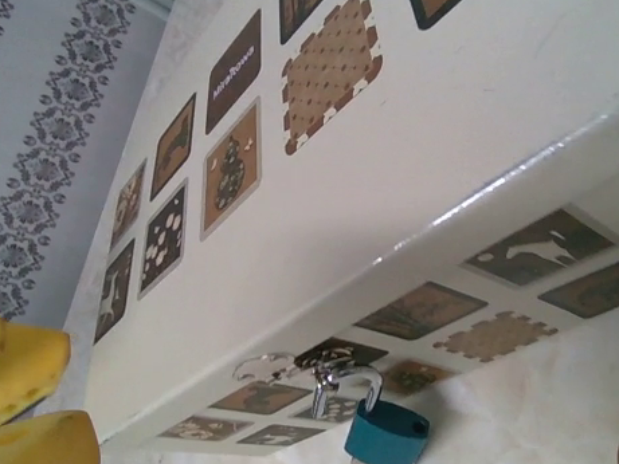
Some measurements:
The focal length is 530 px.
**Question:** Checking: how far is the surface at (x=328, y=183) from the cream box at (x=463, y=111)? [m] Tell me briefly.
**Answer:** approx 0.040 m

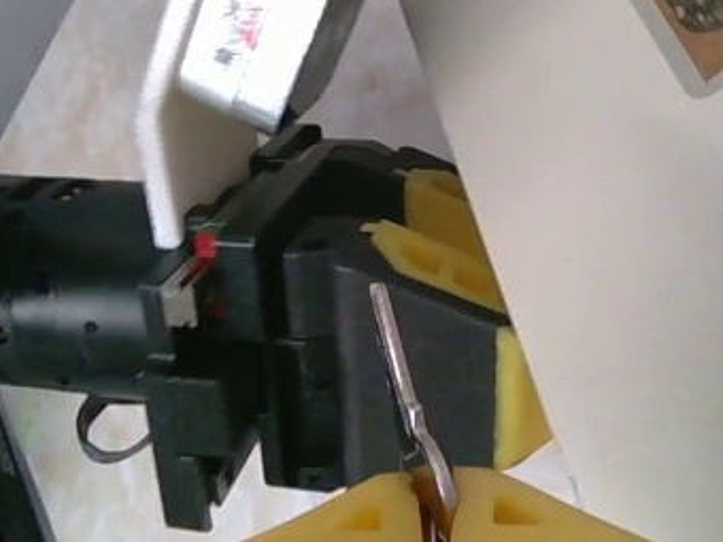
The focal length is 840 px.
**Question:** Checking: how far is the surface at (x=430, y=134) from the surface at (x=619, y=219)? [m] Tell me briefly.
**Answer:** approx 0.169 m

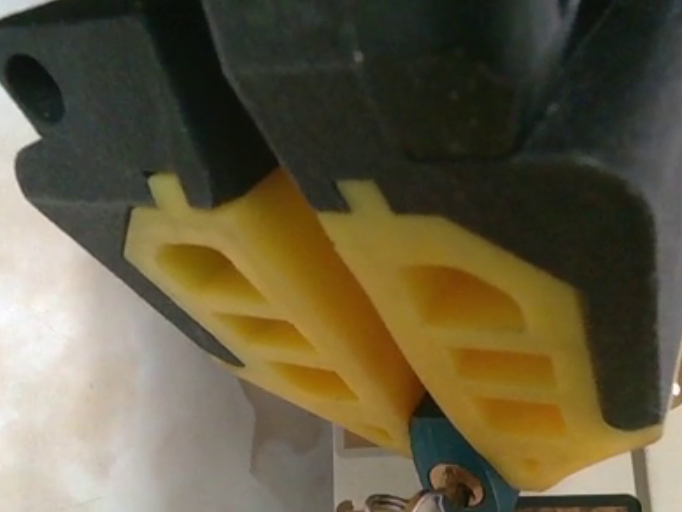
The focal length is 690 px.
**Question:** Checking: how far is the surface at (x=27, y=365) from the surface at (x=111, y=81)? [m] Tell me briefly.
**Answer:** approx 0.132 m

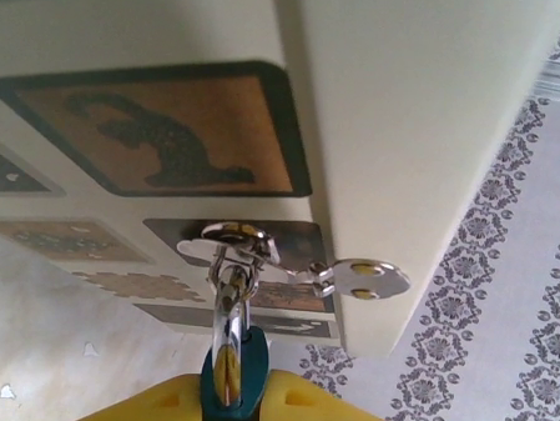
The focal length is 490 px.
**Question:** Checking: how far is the metal hasp at (x=237, y=246) from the cream box at (x=397, y=69)? [m] Tell me briefly.
**Answer:** approx 0.044 m

